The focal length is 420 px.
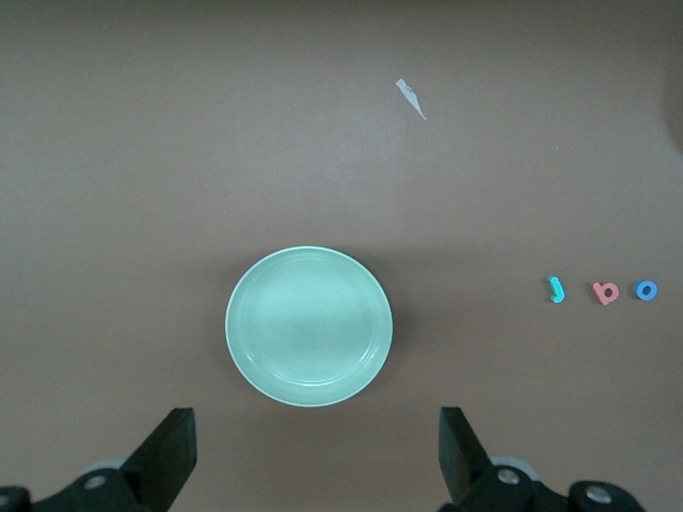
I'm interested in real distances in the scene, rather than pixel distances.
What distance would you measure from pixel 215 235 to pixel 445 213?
0.913 ft

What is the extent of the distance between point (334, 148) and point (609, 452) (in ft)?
1.741

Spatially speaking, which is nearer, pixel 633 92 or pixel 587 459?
pixel 633 92

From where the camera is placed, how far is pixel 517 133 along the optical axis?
0.480m

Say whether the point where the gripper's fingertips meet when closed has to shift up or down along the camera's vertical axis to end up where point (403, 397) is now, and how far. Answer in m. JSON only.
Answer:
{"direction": "down", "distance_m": 0.113}

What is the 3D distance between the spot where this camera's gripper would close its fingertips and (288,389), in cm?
36.3

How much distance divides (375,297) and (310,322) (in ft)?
0.285

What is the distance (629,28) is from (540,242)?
0.257m

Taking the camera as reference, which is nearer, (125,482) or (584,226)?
(125,482)

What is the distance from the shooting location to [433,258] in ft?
1.650

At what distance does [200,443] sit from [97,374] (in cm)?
15.8

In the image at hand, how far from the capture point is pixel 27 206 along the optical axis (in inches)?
19.43

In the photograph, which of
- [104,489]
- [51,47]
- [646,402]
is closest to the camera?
[104,489]

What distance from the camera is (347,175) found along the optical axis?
0.488 metres

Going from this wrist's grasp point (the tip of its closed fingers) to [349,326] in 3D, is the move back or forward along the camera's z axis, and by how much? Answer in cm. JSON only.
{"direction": "forward", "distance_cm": 34.6}

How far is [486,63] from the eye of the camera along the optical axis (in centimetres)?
46.9

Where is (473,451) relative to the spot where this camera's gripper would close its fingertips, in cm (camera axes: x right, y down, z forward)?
(4.7, -0.8, -4.7)

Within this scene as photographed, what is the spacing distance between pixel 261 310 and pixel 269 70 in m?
0.281

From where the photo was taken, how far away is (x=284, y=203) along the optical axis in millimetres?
493

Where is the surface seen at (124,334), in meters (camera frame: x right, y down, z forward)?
(-0.278, 0.093, 0.517)

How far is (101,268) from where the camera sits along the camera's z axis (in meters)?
0.505

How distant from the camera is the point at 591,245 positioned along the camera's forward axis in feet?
1.637

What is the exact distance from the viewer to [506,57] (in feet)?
1.534

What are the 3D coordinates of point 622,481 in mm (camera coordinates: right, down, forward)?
(370, 294, 546)

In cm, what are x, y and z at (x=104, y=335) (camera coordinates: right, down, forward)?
(-30.4, 9.4, 51.8)

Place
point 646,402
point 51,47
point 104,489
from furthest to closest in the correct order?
point 646,402, point 51,47, point 104,489
